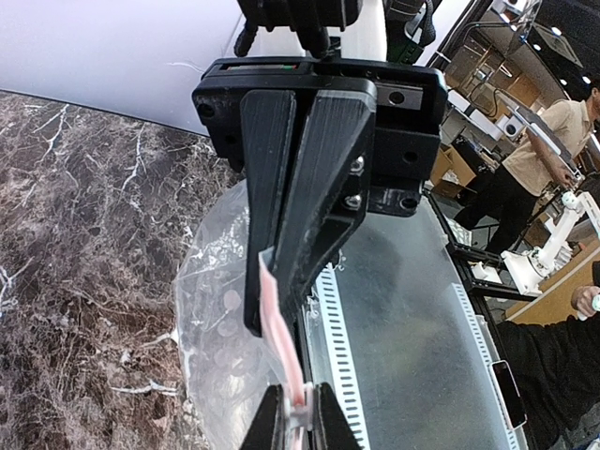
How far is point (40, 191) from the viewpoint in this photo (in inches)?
14.31

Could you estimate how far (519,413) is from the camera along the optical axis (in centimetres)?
46.4

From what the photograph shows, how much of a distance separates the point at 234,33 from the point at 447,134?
3789 millimetres

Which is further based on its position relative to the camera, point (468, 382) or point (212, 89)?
point (468, 382)

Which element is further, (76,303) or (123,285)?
(123,285)

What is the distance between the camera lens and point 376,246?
624mm

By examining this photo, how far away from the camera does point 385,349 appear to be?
18.08 inches

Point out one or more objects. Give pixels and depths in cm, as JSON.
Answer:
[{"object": "zipper", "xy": [274, 314], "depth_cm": 8.8}]

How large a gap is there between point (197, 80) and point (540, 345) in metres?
1.151

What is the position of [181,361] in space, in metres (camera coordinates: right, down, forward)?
(-0.122, 0.149, 0.321)

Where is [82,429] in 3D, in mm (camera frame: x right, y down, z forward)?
(-203, 197, 222)

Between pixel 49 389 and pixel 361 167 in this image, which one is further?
pixel 49 389

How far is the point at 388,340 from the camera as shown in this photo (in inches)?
18.58

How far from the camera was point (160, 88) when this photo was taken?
596mm

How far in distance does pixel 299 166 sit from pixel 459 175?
3.542m

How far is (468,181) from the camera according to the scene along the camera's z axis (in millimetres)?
3012

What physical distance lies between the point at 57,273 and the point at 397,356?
492mm

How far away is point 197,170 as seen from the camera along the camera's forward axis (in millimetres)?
542
